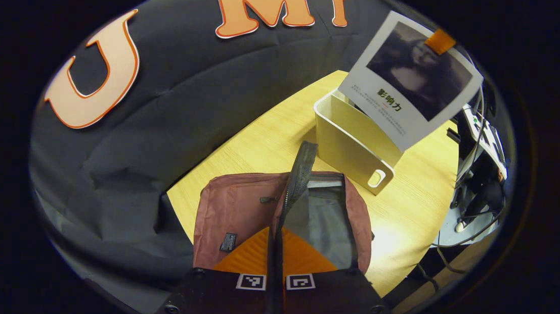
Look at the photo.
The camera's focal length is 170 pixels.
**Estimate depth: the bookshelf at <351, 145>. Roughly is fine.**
13 inches, roughly.

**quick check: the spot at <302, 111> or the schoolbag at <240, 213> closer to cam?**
Going with the schoolbag at <240, 213>.

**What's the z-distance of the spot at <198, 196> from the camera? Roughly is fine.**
Estimated at 19 inches.

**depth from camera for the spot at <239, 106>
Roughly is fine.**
Somewhere near 20 inches.

